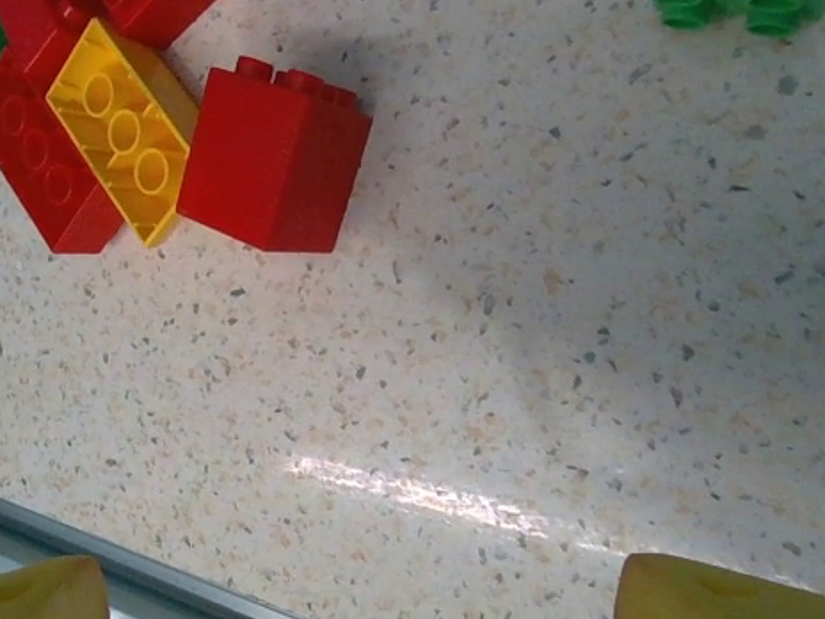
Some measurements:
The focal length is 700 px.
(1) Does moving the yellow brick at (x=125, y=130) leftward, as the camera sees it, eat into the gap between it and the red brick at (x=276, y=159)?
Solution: no
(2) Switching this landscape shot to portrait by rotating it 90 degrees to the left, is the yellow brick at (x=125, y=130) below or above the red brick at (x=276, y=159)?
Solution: below
